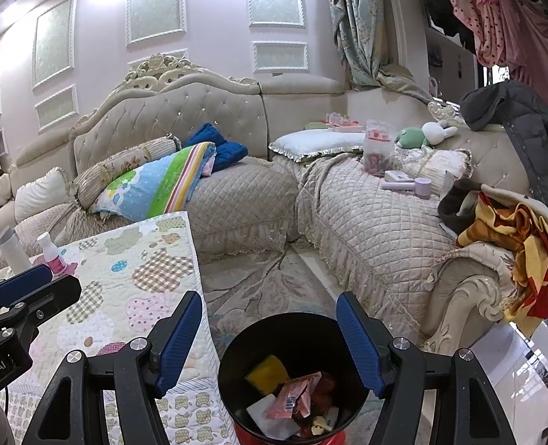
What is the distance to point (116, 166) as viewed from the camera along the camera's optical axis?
1.011 meters

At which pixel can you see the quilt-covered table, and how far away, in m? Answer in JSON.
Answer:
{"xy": [139, 269], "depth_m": 0.425}

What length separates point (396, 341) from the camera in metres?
0.075

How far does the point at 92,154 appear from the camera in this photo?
1.286m

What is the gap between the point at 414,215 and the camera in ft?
2.266

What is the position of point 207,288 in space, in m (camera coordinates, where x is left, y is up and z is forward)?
(0.304, -0.302, 1.042)

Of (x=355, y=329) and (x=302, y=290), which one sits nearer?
(x=355, y=329)

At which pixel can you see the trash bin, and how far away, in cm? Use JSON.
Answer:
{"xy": [291, 378], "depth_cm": 38.4}

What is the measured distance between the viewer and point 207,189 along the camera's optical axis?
1.116 meters

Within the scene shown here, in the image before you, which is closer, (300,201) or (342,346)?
(342,346)

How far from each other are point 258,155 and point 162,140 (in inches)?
28.81

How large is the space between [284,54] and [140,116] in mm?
1233

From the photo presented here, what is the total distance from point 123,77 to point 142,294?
183.4 cm

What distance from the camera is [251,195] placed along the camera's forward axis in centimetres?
115.6

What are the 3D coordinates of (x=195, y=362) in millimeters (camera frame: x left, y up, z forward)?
(99, -178, 258)

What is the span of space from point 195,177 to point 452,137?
131.7 centimetres

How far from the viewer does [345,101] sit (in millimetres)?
1791

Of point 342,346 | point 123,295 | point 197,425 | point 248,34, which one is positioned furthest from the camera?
point 248,34

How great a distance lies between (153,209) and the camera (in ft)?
3.304
